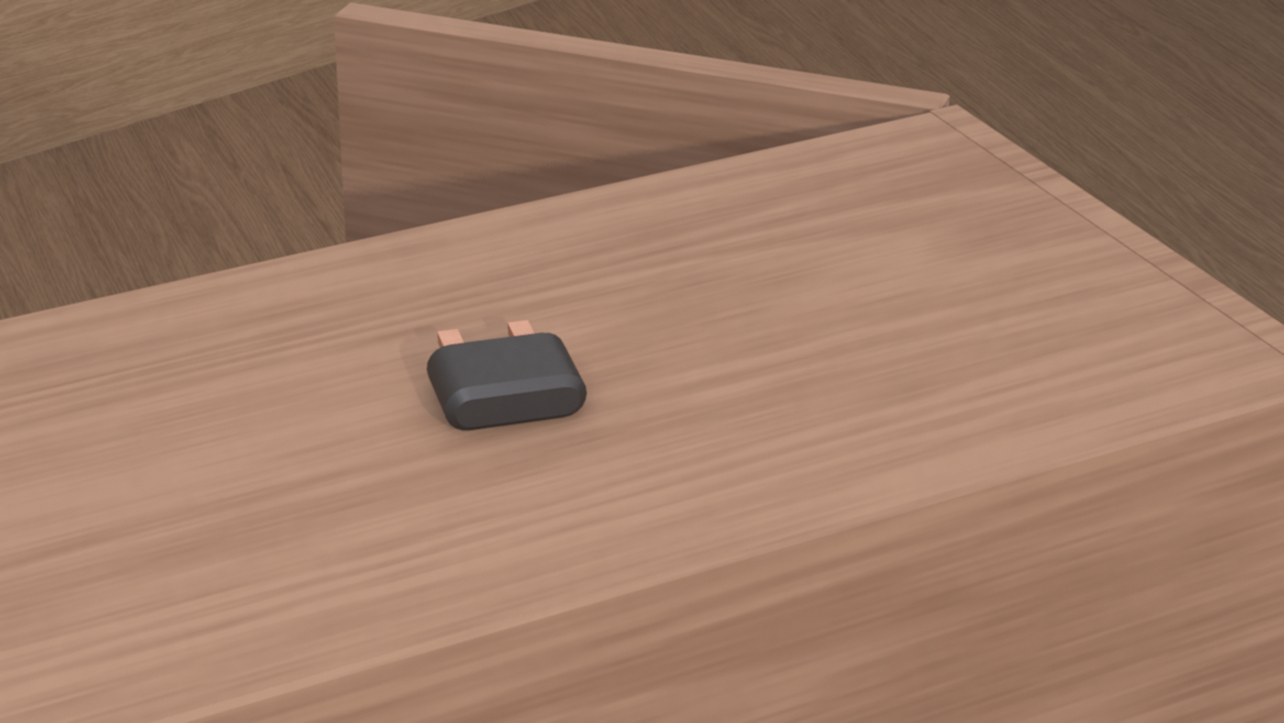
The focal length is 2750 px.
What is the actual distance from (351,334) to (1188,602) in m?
0.271

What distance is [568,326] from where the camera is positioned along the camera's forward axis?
0.862 metres

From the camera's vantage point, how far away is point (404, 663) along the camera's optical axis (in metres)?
0.709

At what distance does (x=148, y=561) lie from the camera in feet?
2.448

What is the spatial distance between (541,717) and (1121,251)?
283 mm

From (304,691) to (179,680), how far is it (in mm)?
32

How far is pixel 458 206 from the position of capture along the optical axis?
43.37 inches

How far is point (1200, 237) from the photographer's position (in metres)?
3.774

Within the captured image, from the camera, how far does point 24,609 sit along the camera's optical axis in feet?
2.383

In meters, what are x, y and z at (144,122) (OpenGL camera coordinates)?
(-0.738, 0.354, -4.076)

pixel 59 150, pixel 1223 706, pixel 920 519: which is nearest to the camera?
pixel 920 519

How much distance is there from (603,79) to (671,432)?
27.7 centimetres

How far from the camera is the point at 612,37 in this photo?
4365 mm

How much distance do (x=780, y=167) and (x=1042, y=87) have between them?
331.1 centimetres

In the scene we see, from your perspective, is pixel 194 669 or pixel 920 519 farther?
pixel 920 519

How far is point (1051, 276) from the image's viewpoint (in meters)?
0.893

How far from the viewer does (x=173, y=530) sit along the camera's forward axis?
0.760 meters

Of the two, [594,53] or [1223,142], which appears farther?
[1223,142]

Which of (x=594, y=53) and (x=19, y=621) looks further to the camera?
(x=594, y=53)

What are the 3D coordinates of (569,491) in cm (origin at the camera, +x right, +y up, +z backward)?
(-2.1, -3.7, -77.8)

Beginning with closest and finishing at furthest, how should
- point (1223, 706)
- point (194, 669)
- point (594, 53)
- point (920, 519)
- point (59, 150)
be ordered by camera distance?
point (194, 669) → point (920, 519) → point (1223, 706) → point (594, 53) → point (59, 150)

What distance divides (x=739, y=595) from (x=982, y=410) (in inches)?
4.34

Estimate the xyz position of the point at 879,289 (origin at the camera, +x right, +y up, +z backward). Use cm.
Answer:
(7.7, 2.3, -88.4)
